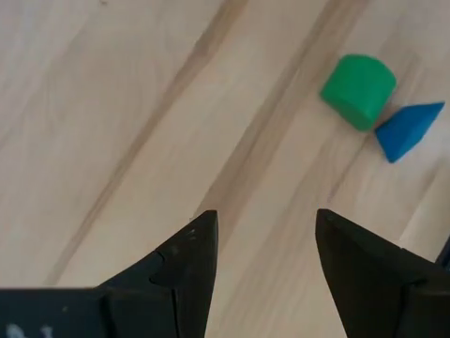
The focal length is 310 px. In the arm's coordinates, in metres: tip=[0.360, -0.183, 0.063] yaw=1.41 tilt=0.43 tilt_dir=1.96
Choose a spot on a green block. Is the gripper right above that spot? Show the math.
Green block: at (358, 89)
Spot straight below the gripper: (213, 192)
Error right in the image ≈ 0.079 m
Error up in the image ≈ 0.057 m
Image right, in the arm's axes = (cos(yaw), sin(yaw)) = (cos(1.41), sin(1.41)) = (0.160, 0.987)
Image up, in the arm's axes = (-sin(yaw), cos(yaw)) = (-0.987, 0.160)
Move = error right × image right + error up × image up = 0.079 × (0.160, 0.987) + 0.057 × (-0.987, 0.160) = (-0.044, 0.087) m
New position = tip + move = (0.360, -0.183) + (-0.044, 0.087) = (0.316, -0.096) m
Length of the move = √((-0.044)² + 0.087²) = 0.097 m
Lined up (within 0.02 m)? 0.097 ≥ 0.02, so no
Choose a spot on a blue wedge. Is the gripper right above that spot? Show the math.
Blue wedge: at (408, 130)
Spot straight below the gripper: (213, 192)
Error right in the image ≈ 0.116 m
Error up in the image ≈ 0.034 m
Image right, in the arm's axes = (cos(yaw), sin(yaw)) = (cos(1.41), sin(1.41)) = (0.160, 0.987)
Image up, in the arm's axes = (-sin(yaw), cos(yaw)) = (-0.987, 0.160)
Move = error right × image right + error up × image up = 0.116 × (0.160, 0.987) + 0.034 × (-0.987, 0.160) = (-0.015, 0.120) m
New position = tip + move = (0.360, -0.183) + (-0.015, 0.120) = (0.345, -0.063) m
Length of the move = √((-0.015)² + 0.120²) = 0.121 m
Lined up (within 0.02 m)? 0.121 ≥ 0.02, so no
